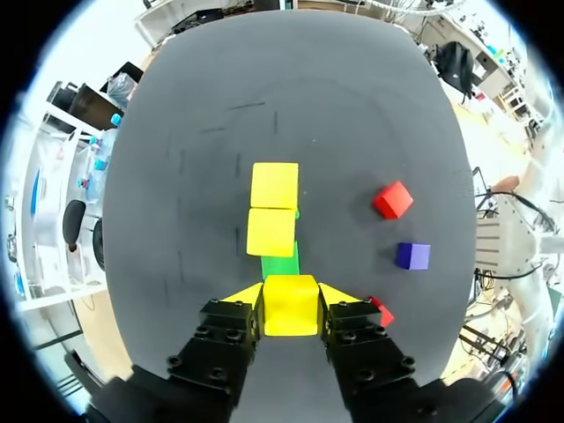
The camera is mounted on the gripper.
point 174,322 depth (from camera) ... 8 inches.
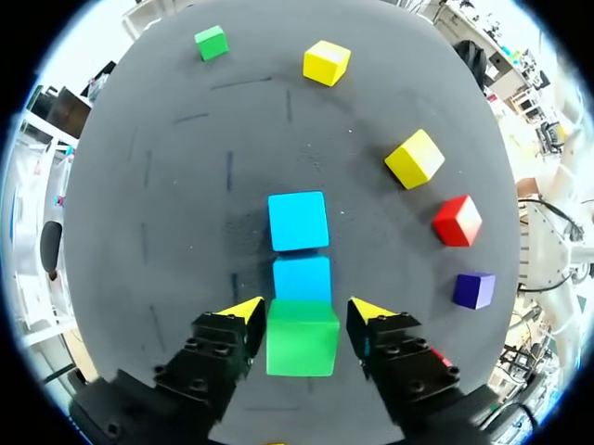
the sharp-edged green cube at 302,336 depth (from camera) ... 3 inches.
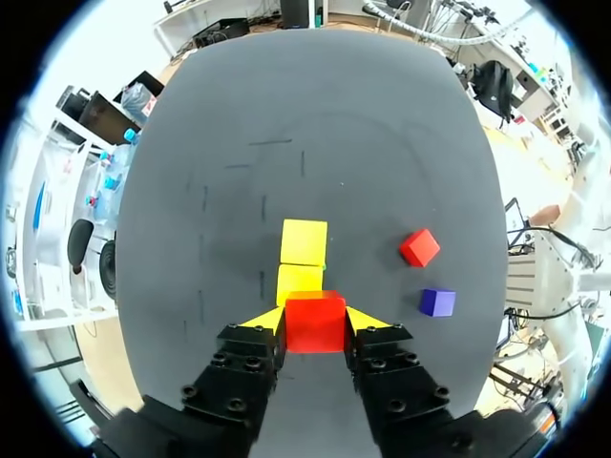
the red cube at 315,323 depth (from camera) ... 4 inches.
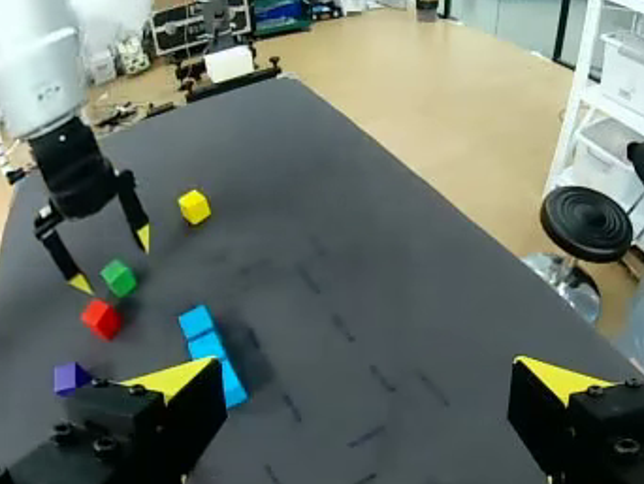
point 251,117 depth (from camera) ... 29 inches.
